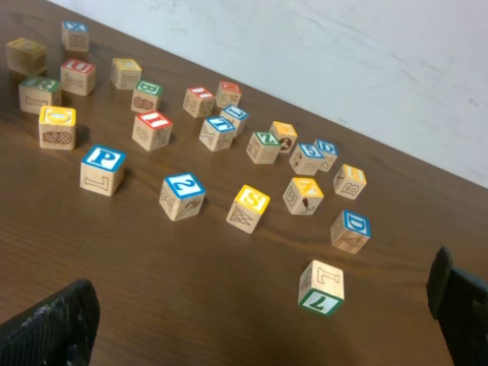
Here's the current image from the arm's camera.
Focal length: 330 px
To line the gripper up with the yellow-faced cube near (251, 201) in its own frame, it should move 1 cm to the left and 8 cm down.
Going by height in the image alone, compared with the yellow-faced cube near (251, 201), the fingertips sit lower.
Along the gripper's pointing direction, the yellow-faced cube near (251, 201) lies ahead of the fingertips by 21 cm.
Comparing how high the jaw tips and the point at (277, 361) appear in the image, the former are higher.
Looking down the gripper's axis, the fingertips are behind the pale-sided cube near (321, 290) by 14 cm.
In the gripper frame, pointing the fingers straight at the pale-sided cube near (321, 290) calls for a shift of 5 cm to the right and 12 cm down.
